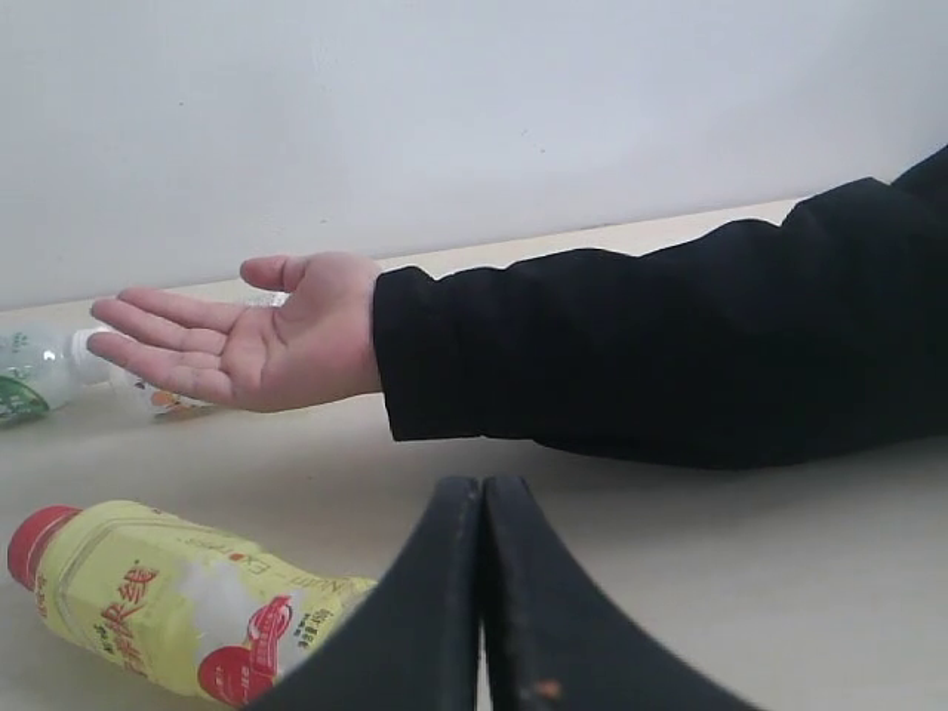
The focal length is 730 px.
Where is the black-sleeved forearm located with respect to the camera? Answer as x, y, z in mm, with axes x right, y down, z forward.
(82, 6, 309)

pos of the yellow red-cap juice bottle relative to cam, x right, y down, z forward, in mm
(-121, 107, 288)

